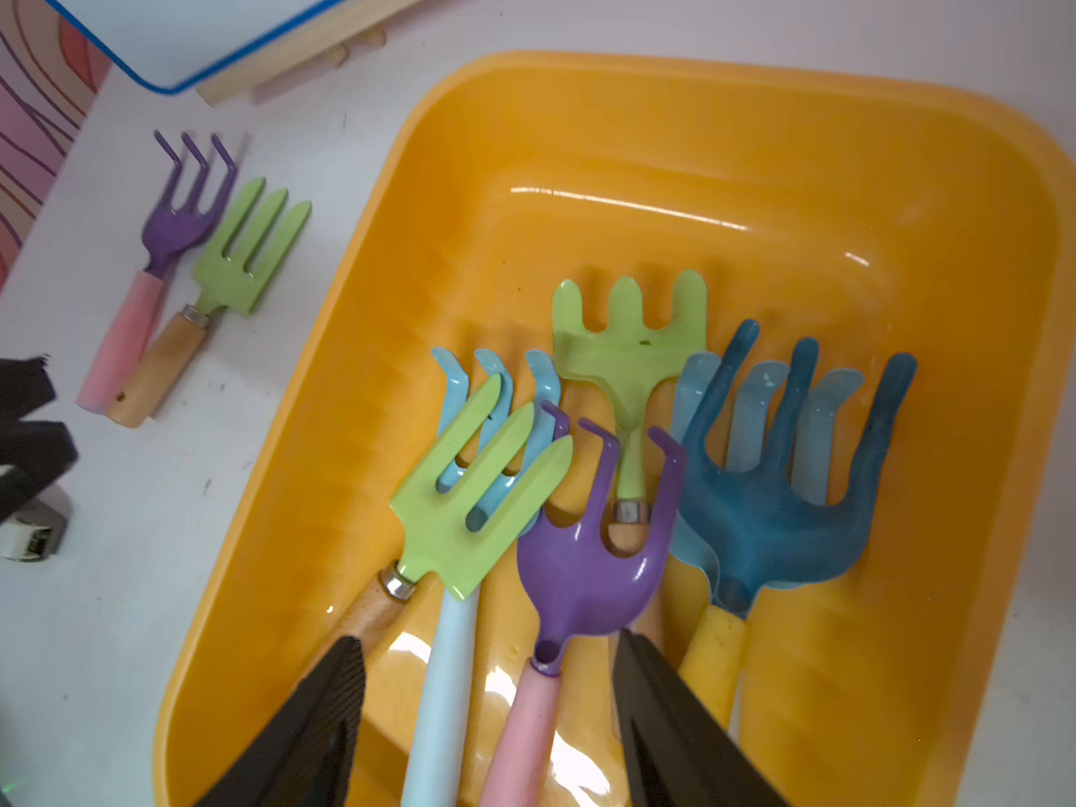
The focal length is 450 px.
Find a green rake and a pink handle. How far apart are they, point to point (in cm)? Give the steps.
Green rake: at (629, 343), depth ≈ 22.6 cm
Pink handle: at (528, 734), depth ≈ 19.4 cm
Difference across the image ≈ 16.8 cm
Depth difference = 22.6 - 19.4 = 3.2 cm
Straight-line distance = √(difference across the image² + depth difference²) = √(16.8² + 3.2²) = 17.1 cm
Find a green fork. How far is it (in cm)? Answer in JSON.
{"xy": [468, 499], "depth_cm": 22.5}
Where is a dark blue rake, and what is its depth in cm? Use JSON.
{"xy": [773, 518], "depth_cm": 18.7}
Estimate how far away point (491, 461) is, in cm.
22.5
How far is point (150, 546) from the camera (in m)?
0.310
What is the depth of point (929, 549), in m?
0.142
